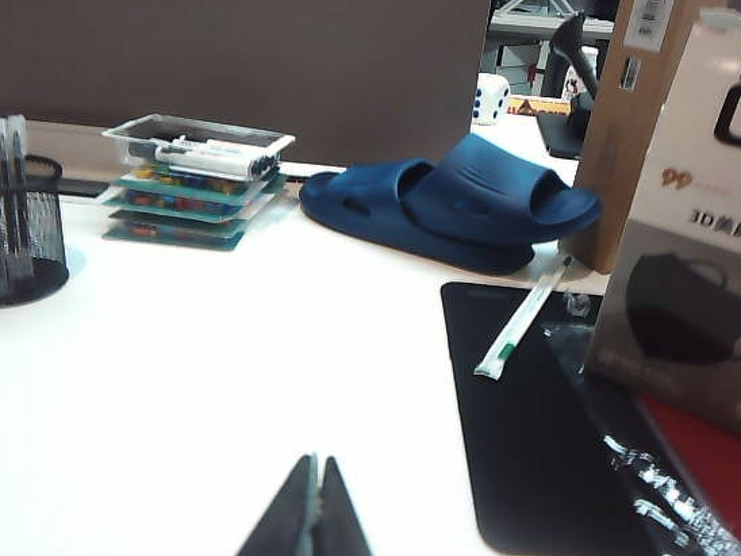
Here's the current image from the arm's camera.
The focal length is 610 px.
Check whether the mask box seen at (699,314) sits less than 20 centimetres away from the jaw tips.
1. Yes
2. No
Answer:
2
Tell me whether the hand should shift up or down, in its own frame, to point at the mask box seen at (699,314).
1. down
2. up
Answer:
1
